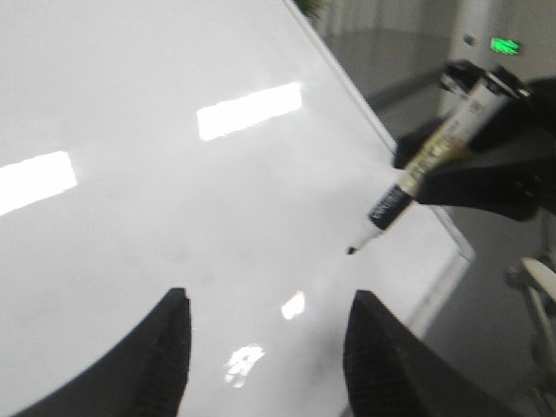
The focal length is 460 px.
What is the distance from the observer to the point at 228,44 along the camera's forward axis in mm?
441

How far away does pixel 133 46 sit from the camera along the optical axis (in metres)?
0.359

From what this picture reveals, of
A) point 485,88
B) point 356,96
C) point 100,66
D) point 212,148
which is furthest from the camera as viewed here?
point 356,96

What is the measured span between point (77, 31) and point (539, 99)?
304mm

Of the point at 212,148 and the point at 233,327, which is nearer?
the point at 233,327

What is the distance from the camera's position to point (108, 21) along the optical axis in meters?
0.351

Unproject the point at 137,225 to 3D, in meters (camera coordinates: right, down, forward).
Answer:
(-0.092, 0.011, 0.305)

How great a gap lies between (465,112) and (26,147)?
24.9cm

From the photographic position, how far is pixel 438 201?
0.852 feet

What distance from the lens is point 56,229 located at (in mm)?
271

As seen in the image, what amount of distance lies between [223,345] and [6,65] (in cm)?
22.4

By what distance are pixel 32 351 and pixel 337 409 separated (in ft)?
0.710

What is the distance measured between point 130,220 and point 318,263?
170mm

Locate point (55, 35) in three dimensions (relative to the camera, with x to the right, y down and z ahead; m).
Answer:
(-0.152, -0.118, 0.315)

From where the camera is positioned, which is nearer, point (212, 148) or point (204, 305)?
point (204, 305)

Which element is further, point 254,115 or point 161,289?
point 254,115

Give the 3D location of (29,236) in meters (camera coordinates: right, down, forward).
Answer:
(-0.138, 0.016, 0.260)

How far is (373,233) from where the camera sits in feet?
0.957

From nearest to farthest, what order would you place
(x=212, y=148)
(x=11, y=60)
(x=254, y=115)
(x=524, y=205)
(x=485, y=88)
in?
(x=485, y=88)
(x=524, y=205)
(x=11, y=60)
(x=212, y=148)
(x=254, y=115)

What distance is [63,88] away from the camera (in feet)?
1.001

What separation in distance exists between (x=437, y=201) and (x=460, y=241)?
0.353m

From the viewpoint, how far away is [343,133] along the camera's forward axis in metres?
0.516

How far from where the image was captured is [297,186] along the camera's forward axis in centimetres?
42.7
